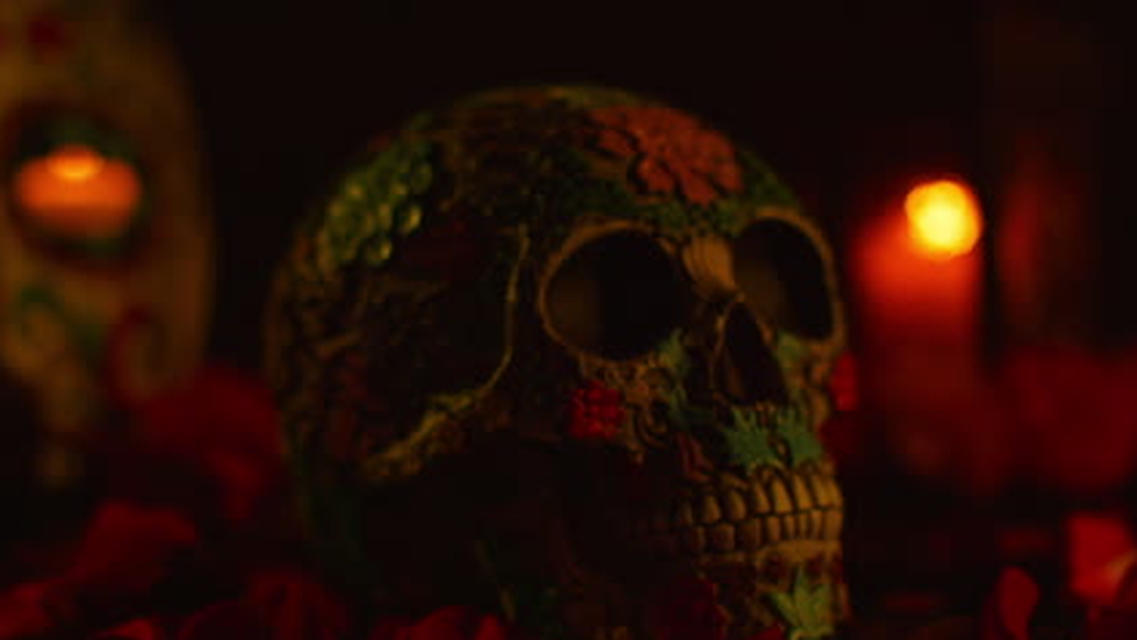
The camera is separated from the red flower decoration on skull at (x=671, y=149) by fifty-three centimetres.
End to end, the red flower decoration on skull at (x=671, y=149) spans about four centimetres.
